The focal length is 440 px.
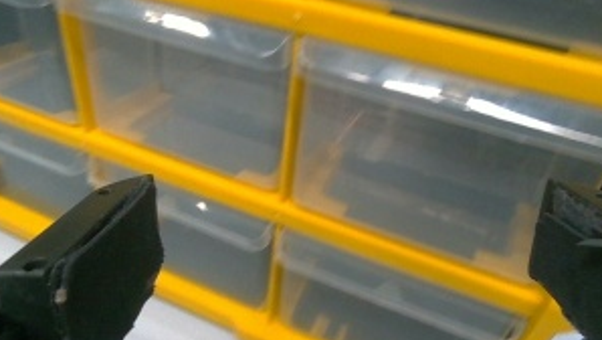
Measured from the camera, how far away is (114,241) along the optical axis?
0.076 meters

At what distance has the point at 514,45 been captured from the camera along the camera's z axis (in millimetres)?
140

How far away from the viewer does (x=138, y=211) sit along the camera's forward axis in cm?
8.6

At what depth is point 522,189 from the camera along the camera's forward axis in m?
0.163

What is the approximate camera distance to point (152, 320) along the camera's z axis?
11.42 inches

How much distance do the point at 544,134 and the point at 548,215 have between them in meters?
0.063

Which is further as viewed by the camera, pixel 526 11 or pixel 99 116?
pixel 99 116

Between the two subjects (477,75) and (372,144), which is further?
(372,144)

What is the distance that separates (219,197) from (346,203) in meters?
0.067

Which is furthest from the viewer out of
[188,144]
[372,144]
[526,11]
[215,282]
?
[215,282]

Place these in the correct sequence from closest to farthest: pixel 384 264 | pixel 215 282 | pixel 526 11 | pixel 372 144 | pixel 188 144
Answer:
pixel 526 11 → pixel 372 144 → pixel 384 264 → pixel 188 144 → pixel 215 282

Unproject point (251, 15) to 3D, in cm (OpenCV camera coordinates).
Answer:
(-1.9, -5.9, 16.7)

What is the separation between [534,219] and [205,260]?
0.181 meters

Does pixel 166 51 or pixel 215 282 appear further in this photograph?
pixel 215 282

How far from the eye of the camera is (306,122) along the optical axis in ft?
0.613

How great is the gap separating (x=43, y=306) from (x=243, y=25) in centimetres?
13.4

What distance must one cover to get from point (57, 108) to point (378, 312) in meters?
0.208

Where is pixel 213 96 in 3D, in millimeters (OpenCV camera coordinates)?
(-40, -34, 201)

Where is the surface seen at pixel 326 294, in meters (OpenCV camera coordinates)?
(0.014, 0.067, 0.235)

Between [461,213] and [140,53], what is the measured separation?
6.30 inches

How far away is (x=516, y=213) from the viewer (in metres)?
0.169

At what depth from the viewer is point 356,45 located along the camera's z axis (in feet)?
0.514

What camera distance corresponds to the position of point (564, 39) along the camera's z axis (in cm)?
13.7
